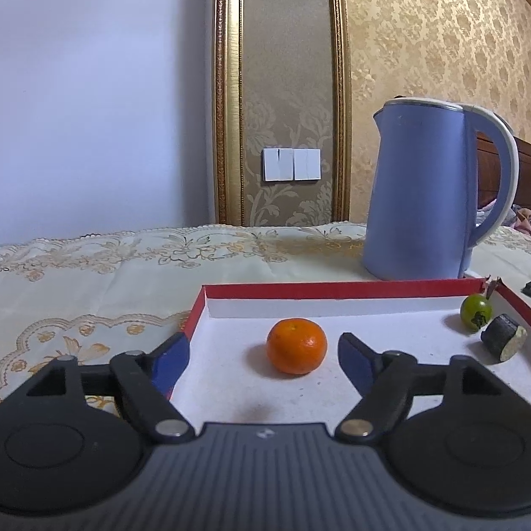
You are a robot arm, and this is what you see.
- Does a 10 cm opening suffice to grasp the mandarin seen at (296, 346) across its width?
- Yes
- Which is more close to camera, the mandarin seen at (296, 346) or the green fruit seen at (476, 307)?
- The mandarin
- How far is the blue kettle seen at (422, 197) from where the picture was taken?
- ~32.6 cm
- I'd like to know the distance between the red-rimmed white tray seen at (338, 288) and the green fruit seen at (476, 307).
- ~14.1 cm
